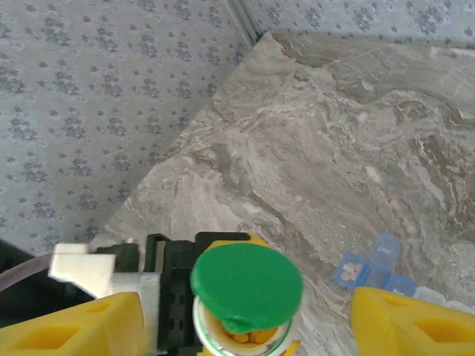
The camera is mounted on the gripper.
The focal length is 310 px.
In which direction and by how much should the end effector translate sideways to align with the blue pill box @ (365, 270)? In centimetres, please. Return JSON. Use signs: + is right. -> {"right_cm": 14.5}
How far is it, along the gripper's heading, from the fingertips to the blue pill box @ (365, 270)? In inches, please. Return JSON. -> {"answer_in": 8.5}
